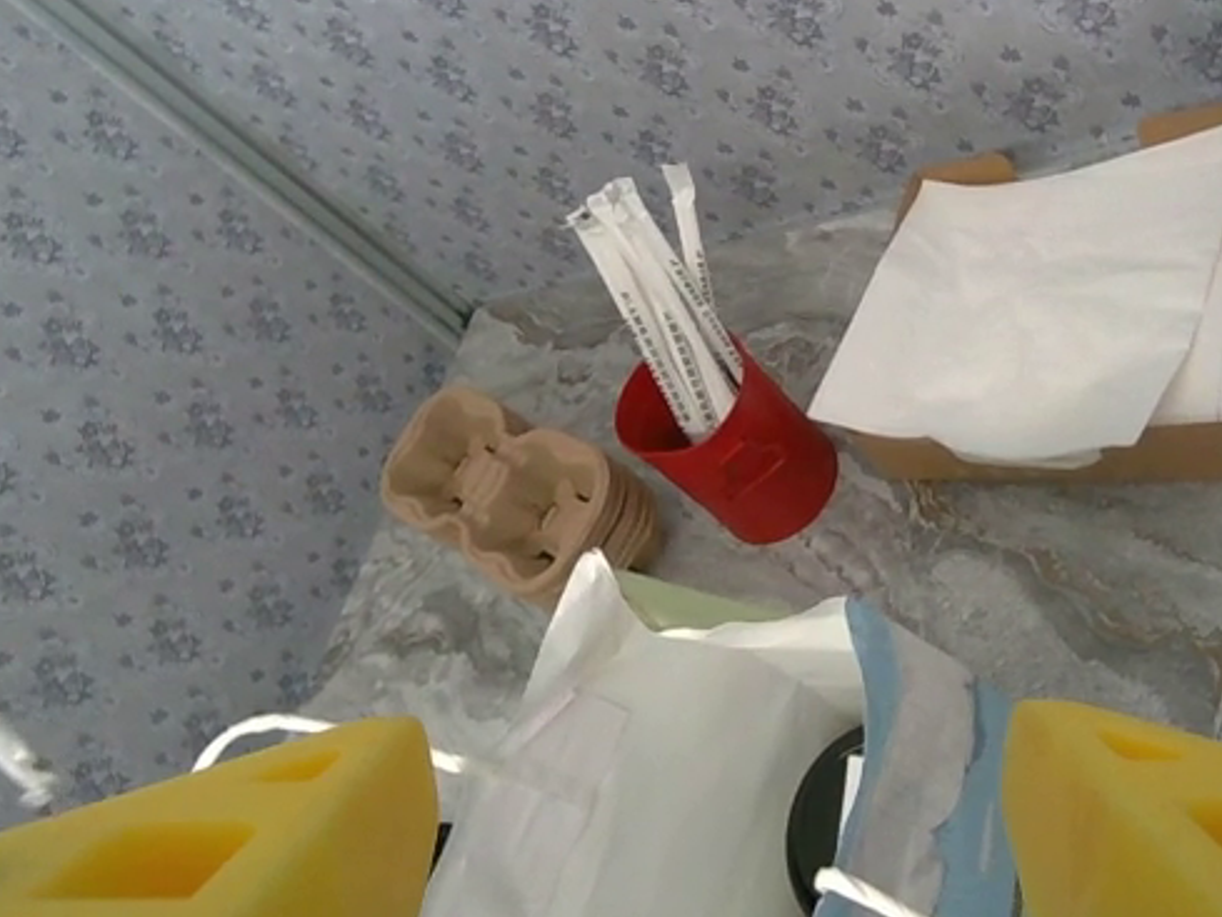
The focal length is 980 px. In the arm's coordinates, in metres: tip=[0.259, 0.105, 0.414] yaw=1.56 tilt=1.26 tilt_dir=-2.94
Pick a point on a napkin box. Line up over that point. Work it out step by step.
Napkin box: at (1170, 451)
Spot straight below the gripper: below the image
Gap right in the image ≈ 0.035 m
Gap up in the image ≈ 0.262 m
Image right, in the arm's axes = (cos(yaw), sin(yaw)) = (cos(1.56), sin(1.56)) = (0.011, 1.000)
Image up, in the arm's axes = (-sin(yaw), cos(yaw)) = (-1.000, 0.011)
Move = gap right * image right + gap up * image up = 0.035 * (0.011, 1.000) + 0.262 * (-1.000, 0.011) = (-0.262, 0.038) m
Goal = tip + move = (0.259, 0.105) + (-0.262, 0.038) = (-0.003, 0.143) m
Length of the move = sqrt((-0.262)^2 + 0.038^2) = 0.265 m
Lined up before moving (within 0.02 m)? 0.265 >= 0.02, so no
